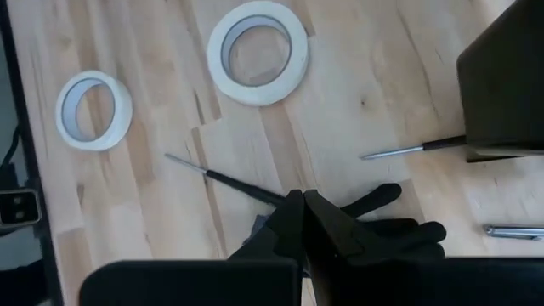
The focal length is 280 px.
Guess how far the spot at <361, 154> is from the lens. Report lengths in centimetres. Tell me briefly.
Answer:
It's roughly 29.0 centimetres from the lens.
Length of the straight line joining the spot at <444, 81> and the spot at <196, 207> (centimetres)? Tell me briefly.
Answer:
It comes to 30.2 centimetres.
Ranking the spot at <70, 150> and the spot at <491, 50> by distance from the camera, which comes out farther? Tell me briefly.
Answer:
The spot at <70, 150> is deeper.
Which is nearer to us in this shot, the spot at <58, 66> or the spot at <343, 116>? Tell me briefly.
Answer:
The spot at <343, 116> is closer to the camera.
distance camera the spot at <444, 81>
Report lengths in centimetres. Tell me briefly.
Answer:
Estimated at 27.8 centimetres.
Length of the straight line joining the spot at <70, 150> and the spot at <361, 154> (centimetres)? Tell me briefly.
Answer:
I'd say 37.3 centimetres.
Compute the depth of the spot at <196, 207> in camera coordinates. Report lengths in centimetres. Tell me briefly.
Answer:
32.3 centimetres from the camera.
